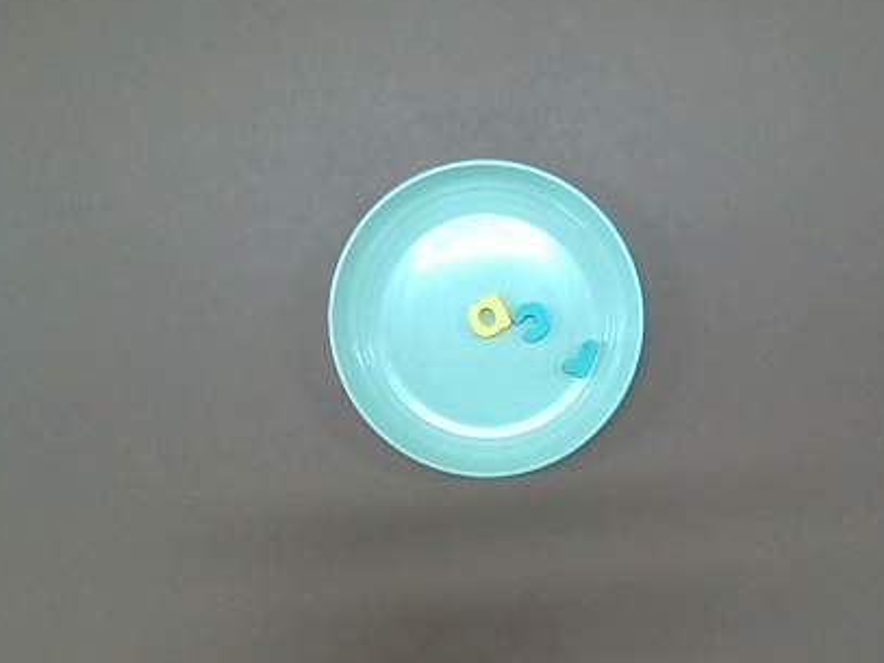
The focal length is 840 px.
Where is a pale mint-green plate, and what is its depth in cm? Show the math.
Location: (468, 403)
Edge pixels: (485, 161), (485, 477)
Apparent size = 477 - 161 = 316 px
Physical size: about 19.7 cm
Depth = focal length * physical size / apparent size = 840 * 19.7 / 316 = 52.4 cm
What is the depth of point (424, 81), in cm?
53.0
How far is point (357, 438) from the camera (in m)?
0.56
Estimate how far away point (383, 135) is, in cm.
53.4
